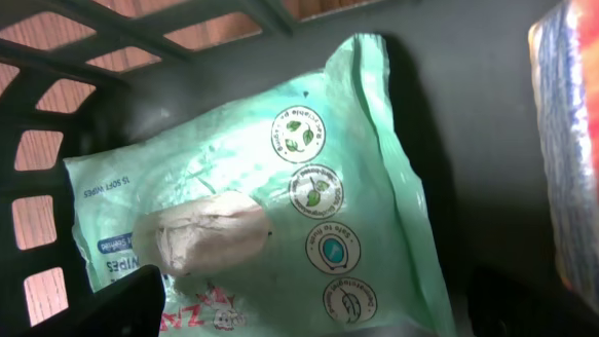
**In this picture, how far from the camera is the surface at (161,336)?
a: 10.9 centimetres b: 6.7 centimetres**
a

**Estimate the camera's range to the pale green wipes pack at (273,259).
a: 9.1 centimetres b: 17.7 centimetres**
a

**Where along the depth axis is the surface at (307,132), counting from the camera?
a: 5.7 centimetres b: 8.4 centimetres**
b

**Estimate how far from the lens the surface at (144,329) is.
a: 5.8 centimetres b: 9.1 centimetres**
b

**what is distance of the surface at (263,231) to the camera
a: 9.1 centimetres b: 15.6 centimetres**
a

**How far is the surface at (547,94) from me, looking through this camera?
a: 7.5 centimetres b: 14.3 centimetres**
a

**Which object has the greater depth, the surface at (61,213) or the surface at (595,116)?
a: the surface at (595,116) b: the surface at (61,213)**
b

